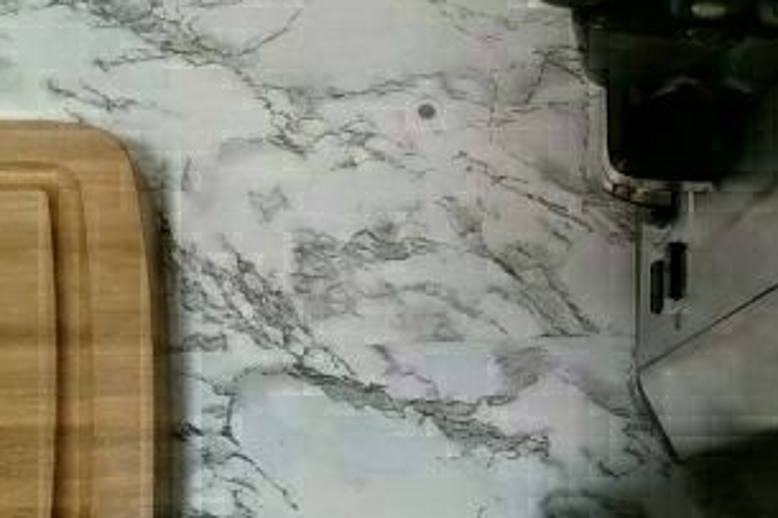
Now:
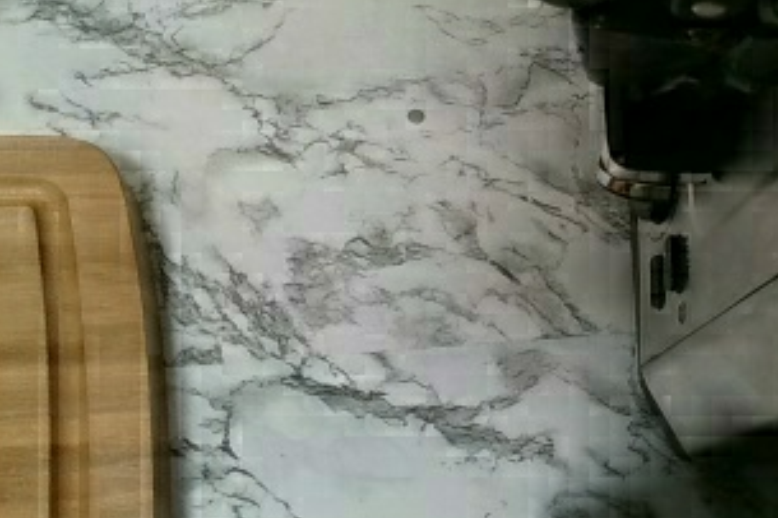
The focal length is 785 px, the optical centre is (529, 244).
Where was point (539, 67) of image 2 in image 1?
[551, 65]
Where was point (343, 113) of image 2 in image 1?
[354, 106]
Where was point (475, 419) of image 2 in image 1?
[473, 415]
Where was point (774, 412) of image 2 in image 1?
[764, 423]
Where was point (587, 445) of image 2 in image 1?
[583, 445]
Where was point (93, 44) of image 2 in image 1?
[111, 31]
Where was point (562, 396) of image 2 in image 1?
[561, 396]
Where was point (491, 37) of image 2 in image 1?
[504, 33]
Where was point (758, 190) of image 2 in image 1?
[753, 204]
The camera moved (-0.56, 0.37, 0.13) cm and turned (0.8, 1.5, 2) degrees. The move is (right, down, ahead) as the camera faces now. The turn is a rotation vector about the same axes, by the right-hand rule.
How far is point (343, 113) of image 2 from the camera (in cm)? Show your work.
In image 1: (354, 106)
Lens distortion: small
With the camera's turn undone = (354, 106) rotated by (-0.8, -1.5, -2) degrees = (328, 123)
Parallax in x = 328 - 343 = -15 px
Pixels from centre = 328 - 529 = -201 px
Depth = (focal length · move right - pixels from centre · move ahead) / parallax = (785 · (-0.56) - (-201) · 0.13) / (-15) = (-439.6 - (-26.13)) / (-15) = -413.47 / (-15) = 27.6 cm
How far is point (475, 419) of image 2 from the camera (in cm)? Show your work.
In image 1: (473, 415)
Lens distortion: small
With the camera's turn undone = (473, 415) rotated by (-0.8, -1.5, -2) degrees = (458, 429)
Parallax in x = 458 - 475 = -17 px
Pixels from centre = 458 - 529 = -71 px
Depth = (focal length · move right - pixels from centre · move ahead) / parallax = (785 · (-0.56) - (-71) · 0.13) / (-17) = (-439.6 - (-9.23)) / (-17) = -430.37 / (-17) = 25.3 cm
